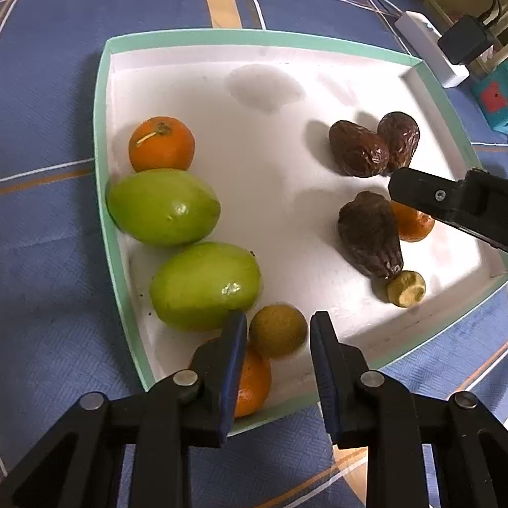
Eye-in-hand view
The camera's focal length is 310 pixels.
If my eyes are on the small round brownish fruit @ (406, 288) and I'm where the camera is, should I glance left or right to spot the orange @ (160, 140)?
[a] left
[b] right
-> a
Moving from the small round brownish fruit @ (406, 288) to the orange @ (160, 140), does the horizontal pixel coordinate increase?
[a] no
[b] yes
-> a
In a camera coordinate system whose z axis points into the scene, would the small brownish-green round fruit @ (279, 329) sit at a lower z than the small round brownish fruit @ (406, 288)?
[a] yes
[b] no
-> a
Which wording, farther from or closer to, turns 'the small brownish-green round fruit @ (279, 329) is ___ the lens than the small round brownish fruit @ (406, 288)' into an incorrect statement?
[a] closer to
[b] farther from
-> b
